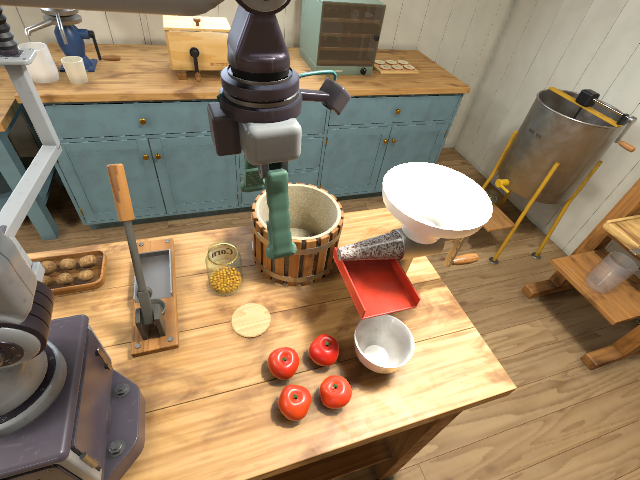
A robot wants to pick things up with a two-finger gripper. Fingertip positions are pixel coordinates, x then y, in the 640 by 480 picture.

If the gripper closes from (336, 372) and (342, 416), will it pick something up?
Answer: Yes

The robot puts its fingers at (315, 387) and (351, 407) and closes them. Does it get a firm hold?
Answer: Yes

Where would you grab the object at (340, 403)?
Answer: [[315, 384], [354, 401]]

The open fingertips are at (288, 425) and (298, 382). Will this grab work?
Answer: Yes

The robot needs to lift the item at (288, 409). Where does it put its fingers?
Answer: [[273, 400], [314, 406]]

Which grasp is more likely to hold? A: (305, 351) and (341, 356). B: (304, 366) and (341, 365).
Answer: A

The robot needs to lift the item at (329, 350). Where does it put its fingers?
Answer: [[307, 344], [341, 357]]

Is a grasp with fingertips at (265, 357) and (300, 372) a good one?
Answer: Yes

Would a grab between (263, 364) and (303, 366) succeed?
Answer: Yes

